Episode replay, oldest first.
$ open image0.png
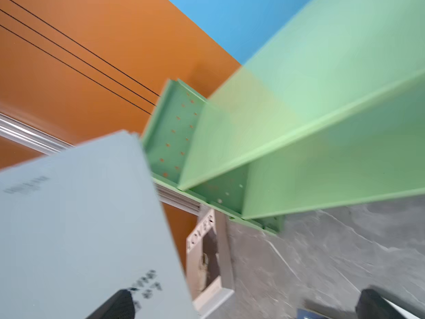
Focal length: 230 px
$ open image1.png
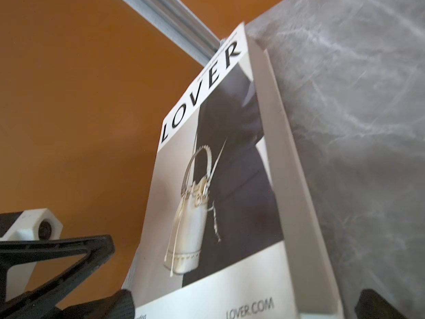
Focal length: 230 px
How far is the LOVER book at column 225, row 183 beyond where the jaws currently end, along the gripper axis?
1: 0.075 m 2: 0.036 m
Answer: 1
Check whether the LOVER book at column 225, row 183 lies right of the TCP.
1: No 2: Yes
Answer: 1
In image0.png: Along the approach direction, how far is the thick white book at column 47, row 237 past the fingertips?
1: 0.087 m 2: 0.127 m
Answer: 1
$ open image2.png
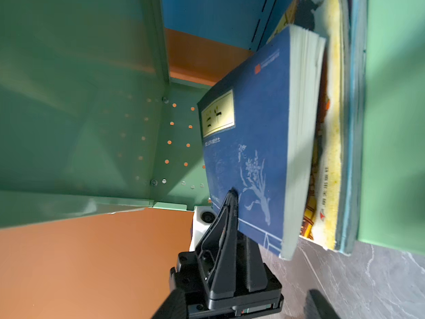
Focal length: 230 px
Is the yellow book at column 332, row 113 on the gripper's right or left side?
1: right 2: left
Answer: 1
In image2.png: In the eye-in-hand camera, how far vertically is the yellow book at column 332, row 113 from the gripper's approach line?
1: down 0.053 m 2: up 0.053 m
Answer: 2
